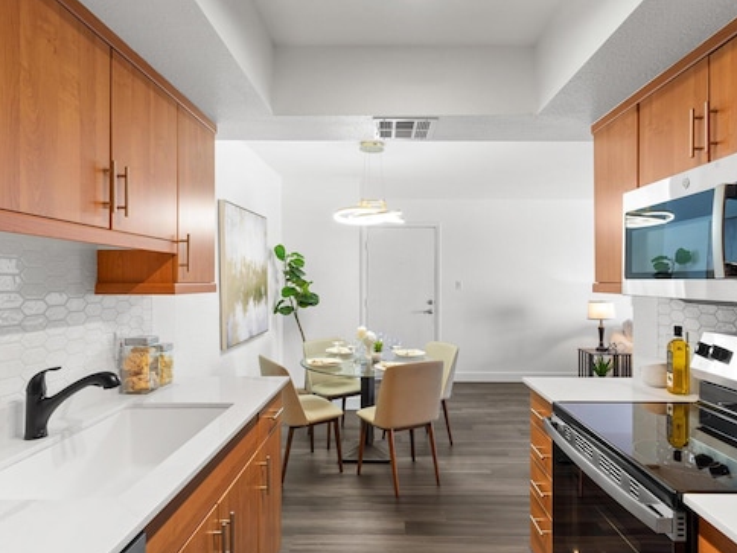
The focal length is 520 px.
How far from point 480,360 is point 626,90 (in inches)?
195

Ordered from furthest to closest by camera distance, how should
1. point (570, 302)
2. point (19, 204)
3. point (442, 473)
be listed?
point (570, 302), point (442, 473), point (19, 204)

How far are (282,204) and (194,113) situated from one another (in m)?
3.39

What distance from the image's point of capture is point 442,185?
590cm

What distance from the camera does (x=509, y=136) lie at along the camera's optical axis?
2.90m

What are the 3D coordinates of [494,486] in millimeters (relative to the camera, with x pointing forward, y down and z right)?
(3393, 1368, 821)

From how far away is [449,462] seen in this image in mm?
3843

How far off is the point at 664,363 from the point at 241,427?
6.07 ft

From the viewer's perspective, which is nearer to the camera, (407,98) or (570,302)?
(407,98)

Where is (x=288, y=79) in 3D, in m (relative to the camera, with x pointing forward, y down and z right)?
(2.52, -0.94, -0.38)

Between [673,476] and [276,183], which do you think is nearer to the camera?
[673,476]

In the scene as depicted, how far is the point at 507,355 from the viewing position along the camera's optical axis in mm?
6733

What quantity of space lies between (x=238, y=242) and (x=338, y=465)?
5.90 ft

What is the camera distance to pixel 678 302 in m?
2.41

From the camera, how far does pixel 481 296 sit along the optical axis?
22.1ft

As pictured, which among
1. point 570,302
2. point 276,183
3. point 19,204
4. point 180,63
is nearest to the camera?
point 19,204

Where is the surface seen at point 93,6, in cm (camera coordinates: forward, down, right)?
(152, -77, -78)

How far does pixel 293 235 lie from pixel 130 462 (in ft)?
13.0

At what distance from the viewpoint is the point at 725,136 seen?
5.31 ft

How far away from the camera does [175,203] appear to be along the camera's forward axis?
218 cm

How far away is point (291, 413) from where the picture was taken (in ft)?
11.2

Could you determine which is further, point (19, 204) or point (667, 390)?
point (667, 390)

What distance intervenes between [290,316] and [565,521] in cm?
412
